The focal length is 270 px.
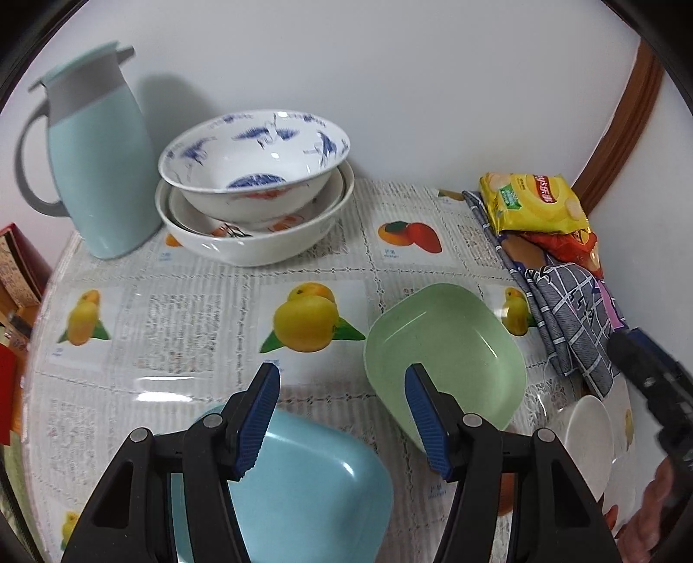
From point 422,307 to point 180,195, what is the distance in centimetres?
25.4

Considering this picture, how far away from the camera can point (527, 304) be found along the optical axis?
0.920ft

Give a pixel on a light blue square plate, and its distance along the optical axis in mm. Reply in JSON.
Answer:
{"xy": [303, 489], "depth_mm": 149}

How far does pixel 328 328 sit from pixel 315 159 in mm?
183

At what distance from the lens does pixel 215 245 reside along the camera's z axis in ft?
0.588

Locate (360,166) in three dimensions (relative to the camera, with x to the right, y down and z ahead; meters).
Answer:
(0.027, -0.198, 0.356)

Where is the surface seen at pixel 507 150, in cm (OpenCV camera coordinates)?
(28.9, -26.3, 34.2)

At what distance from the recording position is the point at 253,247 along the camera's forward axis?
0.188m

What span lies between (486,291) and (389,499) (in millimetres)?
243

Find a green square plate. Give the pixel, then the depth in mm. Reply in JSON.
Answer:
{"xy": [445, 355], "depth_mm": 231}

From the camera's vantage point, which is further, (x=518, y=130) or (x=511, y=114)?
(x=518, y=130)

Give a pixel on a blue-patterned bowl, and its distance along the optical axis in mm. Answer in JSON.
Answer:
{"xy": [256, 160], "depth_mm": 271}

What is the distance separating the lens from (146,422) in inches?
6.05

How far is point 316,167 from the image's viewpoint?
0.262 meters

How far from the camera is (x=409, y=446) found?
0.184m

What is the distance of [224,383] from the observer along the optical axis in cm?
18.5

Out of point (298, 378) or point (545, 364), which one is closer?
point (298, 378)

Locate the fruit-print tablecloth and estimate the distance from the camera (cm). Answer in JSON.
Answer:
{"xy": [181, 320], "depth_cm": 20.4}

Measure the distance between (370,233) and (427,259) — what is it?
7.2cm

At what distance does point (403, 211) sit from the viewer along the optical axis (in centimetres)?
33.4

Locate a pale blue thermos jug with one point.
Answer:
[95,165]

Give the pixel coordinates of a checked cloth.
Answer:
(572, 320)

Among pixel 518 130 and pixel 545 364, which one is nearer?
pixel 545 364
